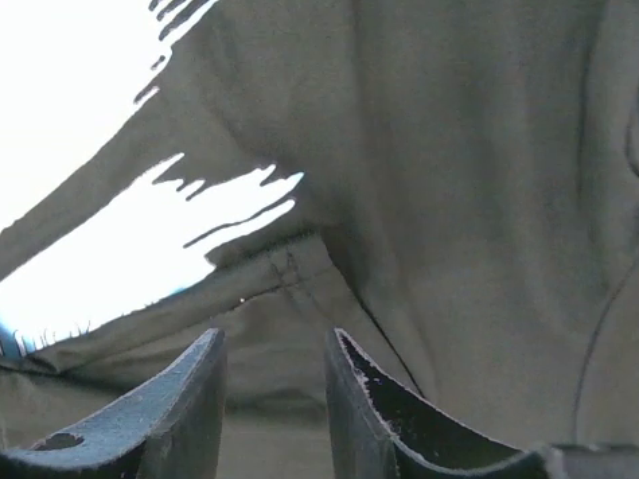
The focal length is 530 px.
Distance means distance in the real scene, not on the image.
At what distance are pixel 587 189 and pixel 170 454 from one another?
14.6cm

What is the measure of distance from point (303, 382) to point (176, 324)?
50 millimetres

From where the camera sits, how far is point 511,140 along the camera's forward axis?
159 millimetres

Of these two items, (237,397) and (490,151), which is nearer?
(490,151)

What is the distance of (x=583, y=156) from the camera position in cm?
16.1

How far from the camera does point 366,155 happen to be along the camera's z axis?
0.157m

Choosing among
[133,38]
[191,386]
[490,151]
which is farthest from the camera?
[490,151]

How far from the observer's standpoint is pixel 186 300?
0.170m

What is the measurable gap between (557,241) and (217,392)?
4.68 inches

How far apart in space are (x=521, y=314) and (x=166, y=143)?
13.0 cm

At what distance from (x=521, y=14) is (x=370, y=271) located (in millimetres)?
84

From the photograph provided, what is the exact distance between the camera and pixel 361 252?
0.170m

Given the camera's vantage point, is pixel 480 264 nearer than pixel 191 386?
No

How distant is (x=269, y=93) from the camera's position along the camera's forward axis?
0.148 meters

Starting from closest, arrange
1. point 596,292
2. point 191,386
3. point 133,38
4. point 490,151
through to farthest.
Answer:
point 191,386 → point 133,38 → point 490,151 → point 596,292

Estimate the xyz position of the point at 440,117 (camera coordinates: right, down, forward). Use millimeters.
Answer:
(34, -35, 155)

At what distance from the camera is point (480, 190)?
0.165m

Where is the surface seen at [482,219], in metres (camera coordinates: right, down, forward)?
(0.051, -0.006, 0.169)

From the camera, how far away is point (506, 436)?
0.209 metres

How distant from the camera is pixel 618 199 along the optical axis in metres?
0.164

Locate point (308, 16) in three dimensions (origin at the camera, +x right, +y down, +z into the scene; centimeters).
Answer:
(-0.3, -5.8, 14.1)

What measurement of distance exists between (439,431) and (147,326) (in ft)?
0.394

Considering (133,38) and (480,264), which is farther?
(480,264)
